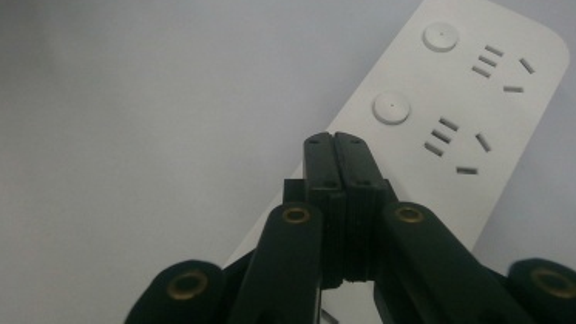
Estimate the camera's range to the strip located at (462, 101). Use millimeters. The camera is separated from the strip located at (462, 101) by 136 mm.
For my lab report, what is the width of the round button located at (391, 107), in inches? The physical width of the round button located at (391, 107) comes out to 0.6 in.
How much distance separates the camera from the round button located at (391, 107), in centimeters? The z-distance from the camera to the round button located at (391, 107) is 13.5 cm.
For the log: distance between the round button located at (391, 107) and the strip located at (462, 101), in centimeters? The segment joining the round button located at (391, 107) and the strip located at (462, 101) has a length of 2.9 cm.
